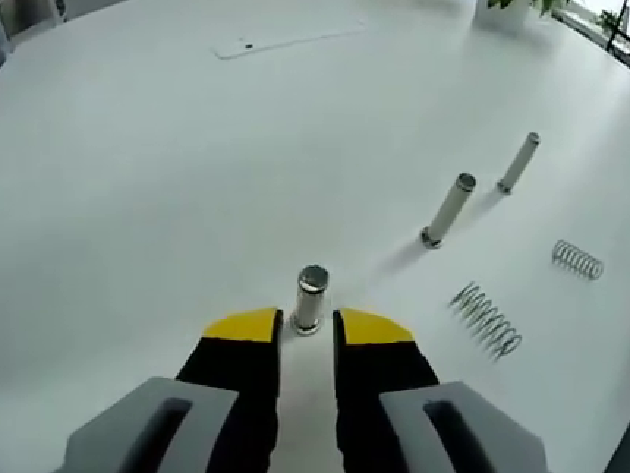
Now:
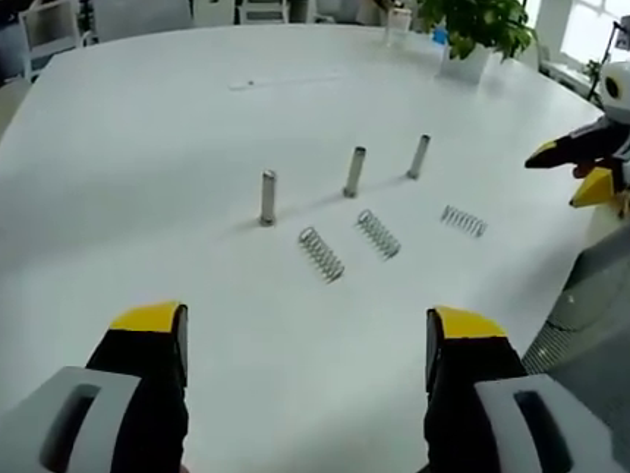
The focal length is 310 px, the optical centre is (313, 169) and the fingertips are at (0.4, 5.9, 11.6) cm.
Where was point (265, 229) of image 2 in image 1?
[306, 338]
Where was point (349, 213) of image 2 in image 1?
[437, 279]
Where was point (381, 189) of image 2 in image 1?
[472, 223]
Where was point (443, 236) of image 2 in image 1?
[559, 296]
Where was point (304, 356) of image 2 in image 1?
out of view
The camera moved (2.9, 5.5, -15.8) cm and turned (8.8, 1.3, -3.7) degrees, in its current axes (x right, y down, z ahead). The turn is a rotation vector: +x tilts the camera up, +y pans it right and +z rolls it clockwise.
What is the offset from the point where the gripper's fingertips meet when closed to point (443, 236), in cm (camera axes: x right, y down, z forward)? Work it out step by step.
Same point in image 1: (559, 296)
Lens distortion: too large to triangulate
Depth by eye ≈ 30.4 cm
Right of the camera ≈ 13.8 cm
Down from the camera ≈ 7.1 cm
From the fingertips = (right, down, depth) - fingertips = (13.8, 7.1, 30.4) - (0.4, 5.9, 11.6) = (13.4, 1.2, 18.8) cm
Would closing now pinch that exact spot? no
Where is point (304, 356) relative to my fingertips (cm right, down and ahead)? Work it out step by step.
Same point in image 1: out of view, so can't triangulate
Depth by eye ≈ 19.0 cm
Right of the camera ≈ -0.7 cm
Down from the camera ≈ 13.2 cm
From the fingertips = (right, down, depth) - fingertips = (-0.7, 13.2, 19.0) - (0.4, 5.9, 11.6) = (-1.1, 7.3, 7.4) cm
Would closing now pinch that exact spot? no
